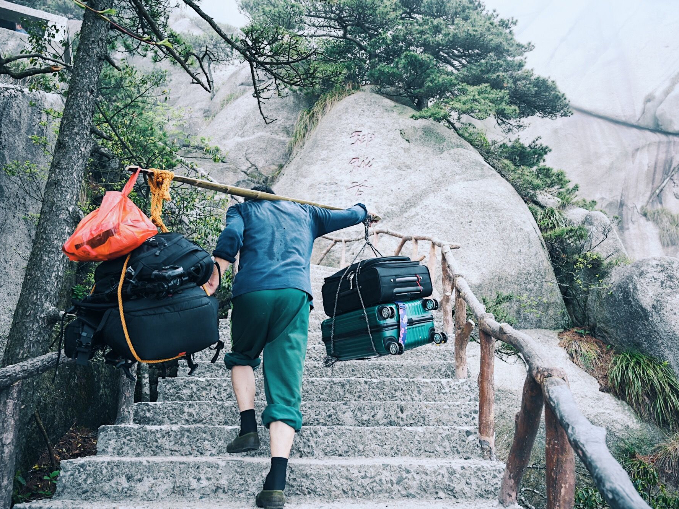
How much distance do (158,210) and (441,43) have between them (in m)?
10.9

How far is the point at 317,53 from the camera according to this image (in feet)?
15.3

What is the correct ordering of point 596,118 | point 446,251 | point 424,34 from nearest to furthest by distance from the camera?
point 446,251 < point 424,34 < point 596,118

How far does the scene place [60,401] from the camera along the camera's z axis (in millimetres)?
4402

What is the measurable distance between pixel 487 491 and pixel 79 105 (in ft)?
12.7

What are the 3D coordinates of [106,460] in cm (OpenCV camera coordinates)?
(-137, 122, 289)

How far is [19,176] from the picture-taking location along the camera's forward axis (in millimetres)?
4733

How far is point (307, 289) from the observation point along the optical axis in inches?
116

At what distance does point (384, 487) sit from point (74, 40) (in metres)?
5.08

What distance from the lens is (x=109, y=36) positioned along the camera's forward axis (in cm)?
466

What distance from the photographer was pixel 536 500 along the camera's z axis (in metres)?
6.26

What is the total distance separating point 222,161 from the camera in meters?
5.88

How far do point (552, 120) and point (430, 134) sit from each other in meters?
10.8

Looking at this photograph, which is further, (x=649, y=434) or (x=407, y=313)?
(x=649, y=434)

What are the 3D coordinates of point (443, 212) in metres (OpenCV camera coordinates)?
(2.13, -0.85, 9.76)

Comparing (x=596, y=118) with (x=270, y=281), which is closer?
(x=270, y=281)

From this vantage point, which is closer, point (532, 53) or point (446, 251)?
point (446, 251)

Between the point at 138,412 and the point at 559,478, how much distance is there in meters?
2.95

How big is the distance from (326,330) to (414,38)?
10.1m

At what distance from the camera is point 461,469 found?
277 cm

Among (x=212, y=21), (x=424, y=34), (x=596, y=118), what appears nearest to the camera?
(x=212, y=21)

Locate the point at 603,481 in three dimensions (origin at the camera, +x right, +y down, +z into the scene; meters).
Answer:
(0.77, 0.66, 1.37)

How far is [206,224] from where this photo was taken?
19.0 ft
